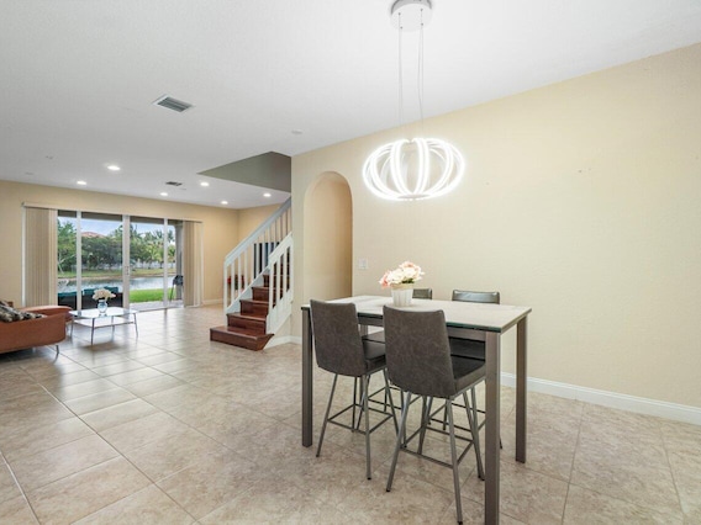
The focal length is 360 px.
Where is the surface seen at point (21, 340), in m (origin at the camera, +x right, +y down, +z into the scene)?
(-3.85, 0.92, 4.26)

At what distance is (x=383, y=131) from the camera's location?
429 centimetres

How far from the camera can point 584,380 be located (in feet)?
10.0

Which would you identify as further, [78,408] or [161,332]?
[161,332]

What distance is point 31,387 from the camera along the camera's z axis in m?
3.45

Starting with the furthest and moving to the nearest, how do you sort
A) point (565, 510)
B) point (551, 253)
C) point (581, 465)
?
point (551, 253)
point (581, 465)
point (565, 510)

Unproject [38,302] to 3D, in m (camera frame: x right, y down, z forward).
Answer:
(-6.14, 0.79, 7.17)

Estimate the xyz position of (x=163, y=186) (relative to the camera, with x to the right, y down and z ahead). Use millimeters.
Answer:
(-3824, -1554, 7416)

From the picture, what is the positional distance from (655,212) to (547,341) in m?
1.34

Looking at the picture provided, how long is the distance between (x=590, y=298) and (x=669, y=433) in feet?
3.45

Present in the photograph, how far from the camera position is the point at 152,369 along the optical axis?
4051mm

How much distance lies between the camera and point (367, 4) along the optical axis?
2.17 m

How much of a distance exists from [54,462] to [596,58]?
4.66 m

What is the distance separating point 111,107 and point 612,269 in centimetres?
483

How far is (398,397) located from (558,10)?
3.09 m

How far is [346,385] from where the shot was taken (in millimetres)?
3565

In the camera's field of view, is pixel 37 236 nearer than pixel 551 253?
No

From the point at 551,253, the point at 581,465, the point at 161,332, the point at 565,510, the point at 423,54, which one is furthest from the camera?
the point at 161,332

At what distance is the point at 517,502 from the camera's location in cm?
182

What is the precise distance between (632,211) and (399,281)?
6.74ft

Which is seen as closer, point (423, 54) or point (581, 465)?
point (581, 465)

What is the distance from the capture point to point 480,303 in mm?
2656

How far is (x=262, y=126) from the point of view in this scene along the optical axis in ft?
13.6
